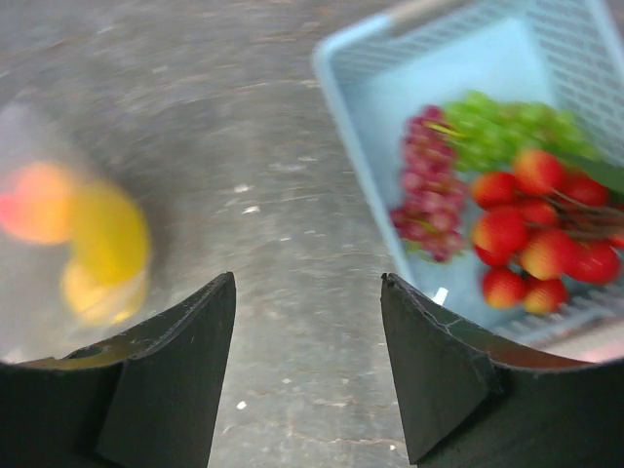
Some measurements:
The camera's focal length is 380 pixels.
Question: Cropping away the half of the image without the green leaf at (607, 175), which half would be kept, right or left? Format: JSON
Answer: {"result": "right"}

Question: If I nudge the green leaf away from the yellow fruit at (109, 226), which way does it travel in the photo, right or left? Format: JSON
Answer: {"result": "right"}

